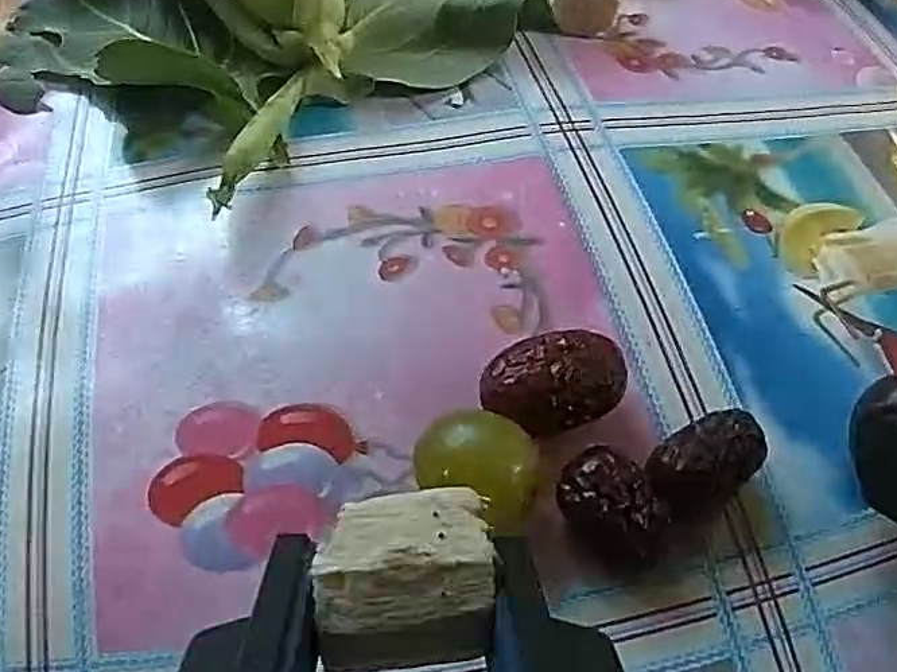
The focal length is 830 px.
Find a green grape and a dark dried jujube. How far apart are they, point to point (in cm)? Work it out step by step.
Green grape: pixel (480, 451), depth ≈ 15.0 cm
Dark dried jujube: pixel (555, 384), depth ≈ 16.2 cm
Offset across the image ≈ 2.0 cm
Depth offset = 16.2 - 15.0 = 1.2 cm
Total distance = sqrt(offset across the image^2 + depth offset^2) = sqrt(2.0^2 + 1.2^2) = 2.3 cm
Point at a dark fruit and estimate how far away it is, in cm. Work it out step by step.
Position in the image: (608, 500)
Edges: (577, 455), (649, 563)
Size in pixels = sqrt((649 - 577)^2 + (563 - 455)^2) = 130 px
Physical size ≈ 2.4 cm
Depth = focal length * physical size / size in pixels = 830 * 2.4 / 130 = 15.3 cm
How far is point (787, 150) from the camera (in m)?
0.22
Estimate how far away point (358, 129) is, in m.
0.23
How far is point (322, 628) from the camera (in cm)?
10.3
